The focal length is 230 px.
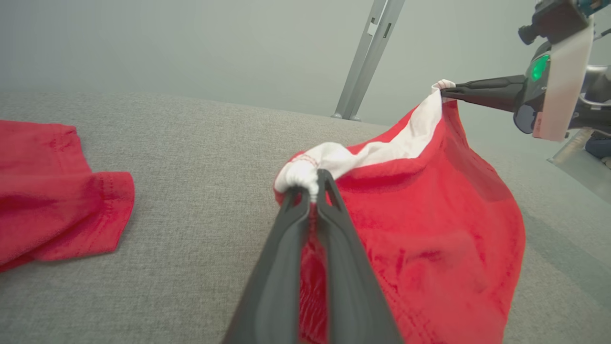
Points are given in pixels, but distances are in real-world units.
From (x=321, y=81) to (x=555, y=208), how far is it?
54.0cm

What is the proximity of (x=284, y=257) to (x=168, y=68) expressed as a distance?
62.9 centimetres

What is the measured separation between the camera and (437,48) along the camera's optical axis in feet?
2.10

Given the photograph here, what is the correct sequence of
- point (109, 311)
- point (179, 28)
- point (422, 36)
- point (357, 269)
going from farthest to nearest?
1. point (422, 36)
2. point (179, 28)
3. point (109, 311)
4. point (357, 269)

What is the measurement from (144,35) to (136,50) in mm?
40

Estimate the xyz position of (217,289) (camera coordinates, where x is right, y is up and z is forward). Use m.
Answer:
(-0.053, -0.075, 0.138)

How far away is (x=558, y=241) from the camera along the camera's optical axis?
0.864 ft

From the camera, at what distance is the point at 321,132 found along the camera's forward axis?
32.3 centimetres

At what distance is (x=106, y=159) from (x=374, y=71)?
2.107 feet

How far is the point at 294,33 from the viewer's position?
1.803ft

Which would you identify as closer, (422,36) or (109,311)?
(109,311)

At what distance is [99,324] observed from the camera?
0.366ft

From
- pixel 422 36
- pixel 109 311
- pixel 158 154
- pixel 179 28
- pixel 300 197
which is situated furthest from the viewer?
pixel 422 36

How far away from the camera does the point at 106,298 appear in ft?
0.39

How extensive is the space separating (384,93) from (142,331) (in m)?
0.74

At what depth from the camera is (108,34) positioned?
473 mm

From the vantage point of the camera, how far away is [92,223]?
136mm

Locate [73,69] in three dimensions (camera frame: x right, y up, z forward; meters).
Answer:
(-0.527, 0.217, 0.498)

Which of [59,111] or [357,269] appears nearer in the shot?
[357,269]

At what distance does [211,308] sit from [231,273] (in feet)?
0.07

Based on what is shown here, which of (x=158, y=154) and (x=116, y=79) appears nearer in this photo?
(x=158, y=154)

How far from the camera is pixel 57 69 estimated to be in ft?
1.61

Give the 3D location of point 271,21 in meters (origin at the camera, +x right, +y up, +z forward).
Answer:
(-0.078, 0.326, 0.524)
